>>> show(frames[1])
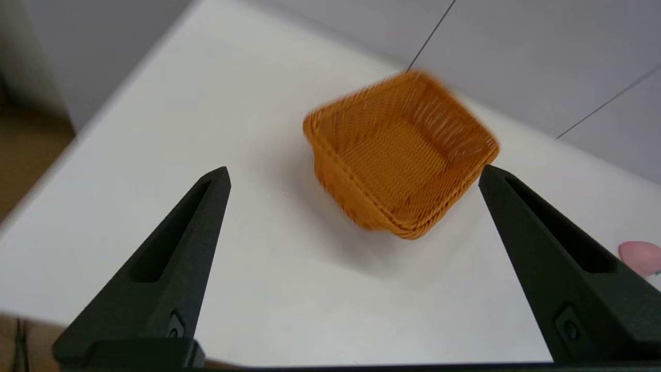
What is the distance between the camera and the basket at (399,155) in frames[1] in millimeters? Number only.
490
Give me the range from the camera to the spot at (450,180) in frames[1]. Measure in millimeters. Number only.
449
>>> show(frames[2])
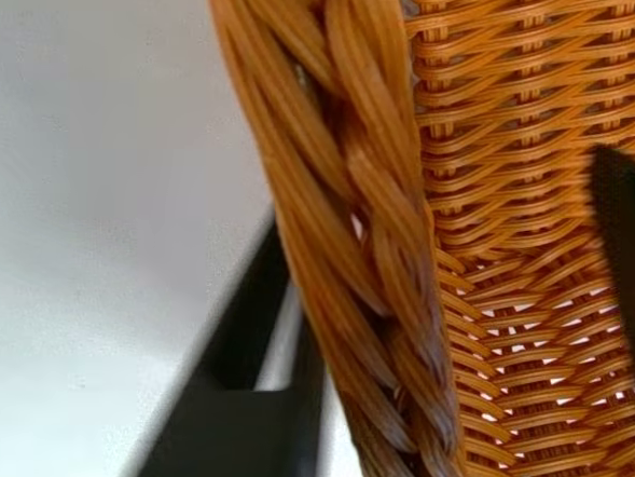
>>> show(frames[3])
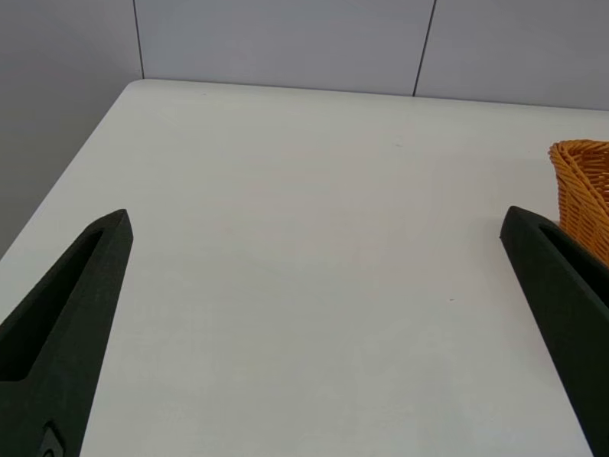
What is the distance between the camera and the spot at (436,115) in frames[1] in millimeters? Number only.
512
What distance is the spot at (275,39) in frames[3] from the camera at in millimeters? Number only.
585
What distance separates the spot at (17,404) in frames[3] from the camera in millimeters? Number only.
64
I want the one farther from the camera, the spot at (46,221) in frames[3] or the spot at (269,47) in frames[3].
spot at (269,47) in frames[3]
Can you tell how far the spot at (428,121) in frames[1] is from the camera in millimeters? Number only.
522
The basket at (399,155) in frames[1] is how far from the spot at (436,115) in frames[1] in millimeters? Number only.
91
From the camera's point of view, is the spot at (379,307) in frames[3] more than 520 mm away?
nope
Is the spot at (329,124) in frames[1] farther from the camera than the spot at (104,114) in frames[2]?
yep
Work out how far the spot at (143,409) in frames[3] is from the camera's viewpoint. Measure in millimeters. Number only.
265
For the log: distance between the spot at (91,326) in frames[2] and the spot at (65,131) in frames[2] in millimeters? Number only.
49
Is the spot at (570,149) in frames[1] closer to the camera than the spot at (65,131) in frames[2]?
nope
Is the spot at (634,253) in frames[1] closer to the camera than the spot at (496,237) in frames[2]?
nope
